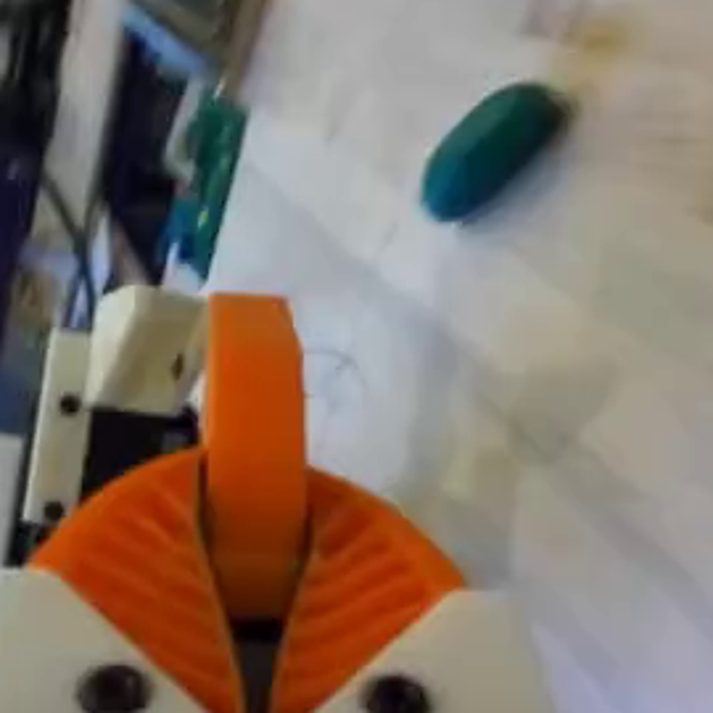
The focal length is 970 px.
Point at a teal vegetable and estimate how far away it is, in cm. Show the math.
Position in the image: (495, 149)
Endpoints: (428, 214), (555, 87)
Size in pixels = sqrt((555 - 428)**2 + (214 - 87)**2) = 180 px
Actual size ~ 8.3 cm
Distance = focal length * actual size / size in pixels = 970 * 8.3 / 180 = 44.7 cm
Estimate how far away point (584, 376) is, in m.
0.378
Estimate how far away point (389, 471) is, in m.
0.512
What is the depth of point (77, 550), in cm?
16.7
